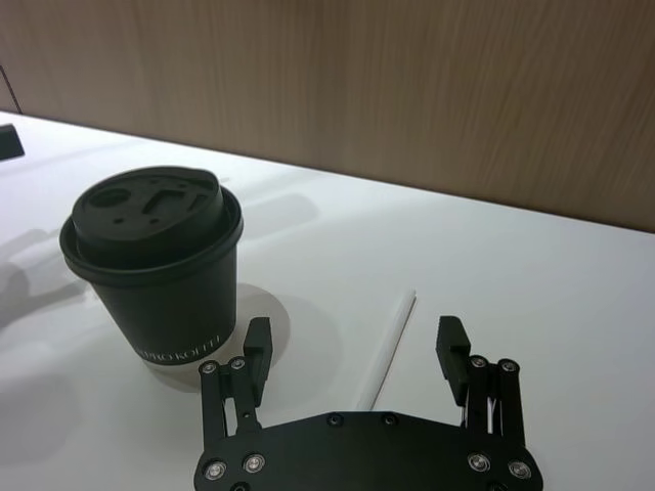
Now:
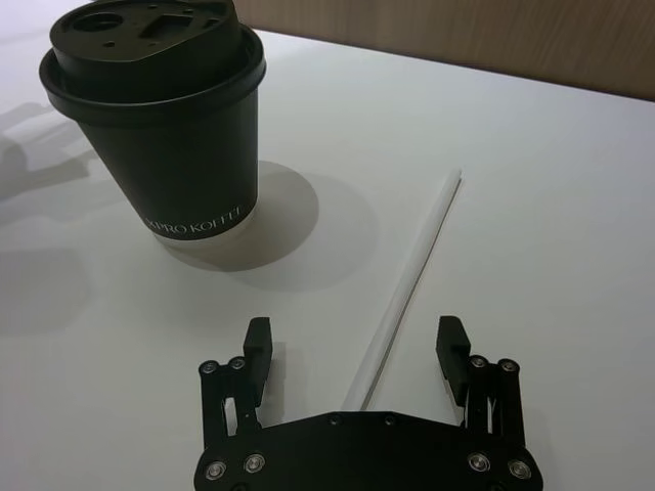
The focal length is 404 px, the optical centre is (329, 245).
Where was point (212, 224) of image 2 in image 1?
[195, 352]
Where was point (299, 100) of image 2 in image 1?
[275, 224]
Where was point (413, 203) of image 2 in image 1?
[374, 321]
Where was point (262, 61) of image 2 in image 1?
[240, 222]
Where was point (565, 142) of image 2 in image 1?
[505, 259]
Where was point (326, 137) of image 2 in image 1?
[299, 259]
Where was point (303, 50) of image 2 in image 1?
[280, 176]
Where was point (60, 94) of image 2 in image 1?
[76, 261]
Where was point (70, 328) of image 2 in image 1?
[59, 456]
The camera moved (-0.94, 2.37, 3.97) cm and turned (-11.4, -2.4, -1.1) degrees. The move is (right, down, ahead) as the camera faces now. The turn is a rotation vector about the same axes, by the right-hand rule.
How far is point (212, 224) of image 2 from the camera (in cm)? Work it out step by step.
In image 1: (195, 352)
Lens distortion: small
Corrected for the turn = (195, 352) rotated by (11.4, 2.4, 1.1) degrees = (216, 266)
Disparity in y = 266 - 224 = 42 px
Pixels from centre = 266 - 245 = 21 px
Depth = (focal length * move down - pixels from centre * move ahead) / disparity = (404 * 2.37 - 21 * 3.97) / 42 = (957.48 - 83.37) / 42 = 874.11 / 42 = 20.8 cm
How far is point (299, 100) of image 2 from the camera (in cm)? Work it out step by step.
In image 1: (275, 224)
Lens distortion: small
Corrected for the turn = (275, 224) rotated by (11.4, 2.4, 1.1) degrees = (292, 141)
Disparity in y = 141 - 100 = 41 px
Pixels from centre = 141 - 245 = -104 px
Depth = (focal length * move down - pixels from centre * move ahead) / disparity = (404 * 2.37 - (-104) * 3.97) / 41 = (957.48 - (-412.88)) / 41 = 1370.36 / 41 = 33.4 cm
